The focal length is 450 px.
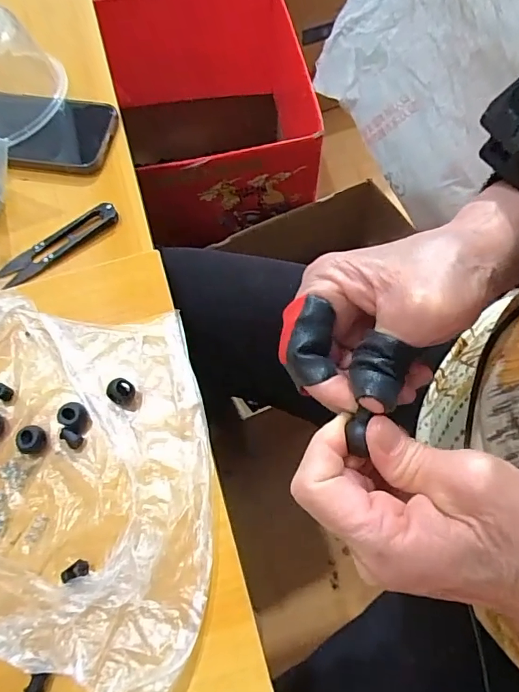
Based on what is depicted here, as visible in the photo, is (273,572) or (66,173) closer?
(66,173)

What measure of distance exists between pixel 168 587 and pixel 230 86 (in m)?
0.859

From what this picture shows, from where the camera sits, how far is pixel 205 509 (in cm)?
26.4

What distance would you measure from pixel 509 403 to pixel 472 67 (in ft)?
1.393

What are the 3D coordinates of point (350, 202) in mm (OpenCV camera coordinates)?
(136, -216, 686)

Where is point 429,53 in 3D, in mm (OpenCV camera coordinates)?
(176, -303, 477)

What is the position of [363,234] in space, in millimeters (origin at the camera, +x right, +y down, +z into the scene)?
(160, -172, 703)

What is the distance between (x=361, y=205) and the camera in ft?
2.260

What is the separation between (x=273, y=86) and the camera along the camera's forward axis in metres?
0.855

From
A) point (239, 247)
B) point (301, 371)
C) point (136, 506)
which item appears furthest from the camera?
point (239, 247)

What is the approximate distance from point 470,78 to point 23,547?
0.592m

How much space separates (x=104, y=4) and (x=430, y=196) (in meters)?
0.583

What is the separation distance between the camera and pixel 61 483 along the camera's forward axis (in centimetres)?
27.6

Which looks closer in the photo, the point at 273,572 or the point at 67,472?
the point at 67,472

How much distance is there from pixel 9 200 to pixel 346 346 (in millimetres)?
305

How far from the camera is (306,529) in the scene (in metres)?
0.725

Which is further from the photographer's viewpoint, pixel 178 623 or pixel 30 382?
pixel 30 382

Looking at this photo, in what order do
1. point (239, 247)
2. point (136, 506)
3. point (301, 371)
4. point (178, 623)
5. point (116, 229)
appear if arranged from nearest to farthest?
point (301, 371) < point (178, 623) < point (136, 506) < point (116, 229) < point (239, 247)

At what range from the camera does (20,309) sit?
12.64 inches

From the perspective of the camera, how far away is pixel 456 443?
0.300 metres

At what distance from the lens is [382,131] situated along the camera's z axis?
54.1 cm

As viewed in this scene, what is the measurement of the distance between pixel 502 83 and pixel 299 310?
1.503ft

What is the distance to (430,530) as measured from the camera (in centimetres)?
16.2
